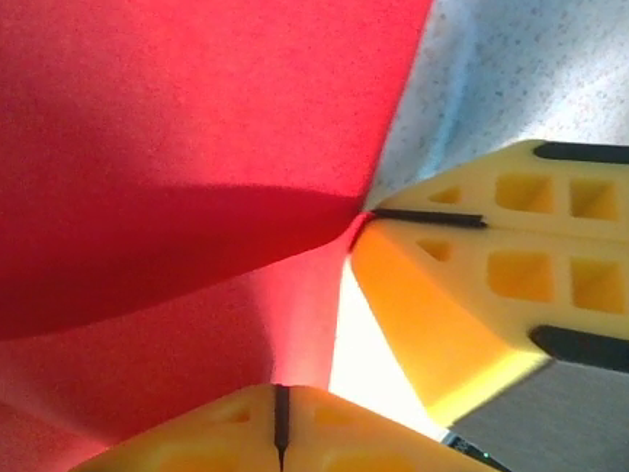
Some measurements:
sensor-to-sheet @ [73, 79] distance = 5.4cm
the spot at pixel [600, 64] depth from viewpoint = 24.3cm
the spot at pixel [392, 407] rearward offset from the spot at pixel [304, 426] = 13.9cm
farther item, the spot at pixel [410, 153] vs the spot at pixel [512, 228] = the spot at pixel [410, 153]
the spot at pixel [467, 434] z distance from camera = 11.2cm
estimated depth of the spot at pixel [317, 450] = 7.0cm
